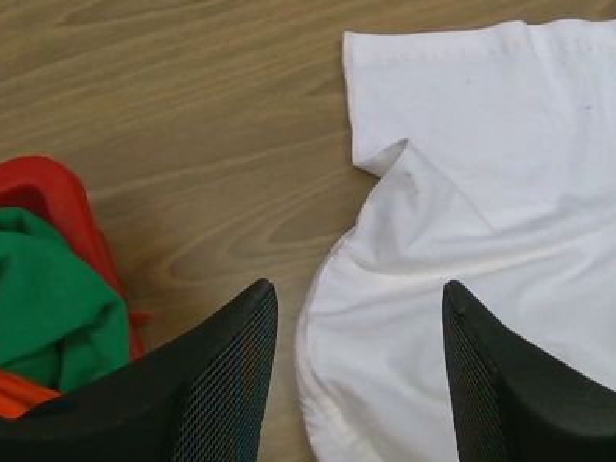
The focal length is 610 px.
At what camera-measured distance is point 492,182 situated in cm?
33.3

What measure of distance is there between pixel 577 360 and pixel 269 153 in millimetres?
202

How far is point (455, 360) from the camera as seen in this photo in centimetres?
12.3

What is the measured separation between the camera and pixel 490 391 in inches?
3.27

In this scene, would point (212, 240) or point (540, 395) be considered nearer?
point (540, 395)

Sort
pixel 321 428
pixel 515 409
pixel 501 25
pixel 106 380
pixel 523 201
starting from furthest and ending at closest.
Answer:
1. pixel 501 25
2. pixel 523 201
3. pixel 321 428
4. pixel 106 380
5. pixel 515 409

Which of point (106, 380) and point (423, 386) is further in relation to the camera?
point (423, 386)

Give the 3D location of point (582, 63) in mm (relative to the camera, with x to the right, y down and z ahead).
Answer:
(164, -101, 345)

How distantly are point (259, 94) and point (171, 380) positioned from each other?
0.947 ft

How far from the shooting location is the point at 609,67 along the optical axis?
1.126ft

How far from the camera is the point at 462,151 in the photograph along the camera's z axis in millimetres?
340

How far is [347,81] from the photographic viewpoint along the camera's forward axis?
0.355 m

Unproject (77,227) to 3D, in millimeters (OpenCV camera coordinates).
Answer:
(-96, -1, 268)

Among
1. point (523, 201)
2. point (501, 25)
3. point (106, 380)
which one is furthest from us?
point (501, 25)

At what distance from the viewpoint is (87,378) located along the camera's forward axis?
24.7cm

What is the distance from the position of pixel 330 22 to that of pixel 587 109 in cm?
16.2

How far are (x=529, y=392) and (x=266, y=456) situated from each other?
0.854 feet

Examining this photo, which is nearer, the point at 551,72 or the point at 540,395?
the point at 540,395

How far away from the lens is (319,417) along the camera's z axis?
0.303 metres

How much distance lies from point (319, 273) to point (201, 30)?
0.549 ft

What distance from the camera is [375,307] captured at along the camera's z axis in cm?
31.2

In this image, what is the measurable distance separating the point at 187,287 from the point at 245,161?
77 mm

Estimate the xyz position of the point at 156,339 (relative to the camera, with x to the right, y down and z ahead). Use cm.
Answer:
(-7.9, 5.7, 33.4)
